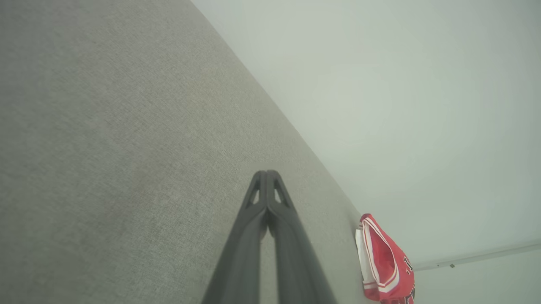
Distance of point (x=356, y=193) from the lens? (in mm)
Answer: 880mm.
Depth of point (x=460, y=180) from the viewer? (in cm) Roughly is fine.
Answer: 76cm.
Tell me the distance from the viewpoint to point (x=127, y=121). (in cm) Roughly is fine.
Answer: 17cm.
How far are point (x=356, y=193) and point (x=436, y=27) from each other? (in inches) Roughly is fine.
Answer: 24in.
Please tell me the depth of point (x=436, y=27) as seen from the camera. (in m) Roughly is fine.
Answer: 0.49m.
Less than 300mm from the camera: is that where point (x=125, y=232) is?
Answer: Yes.
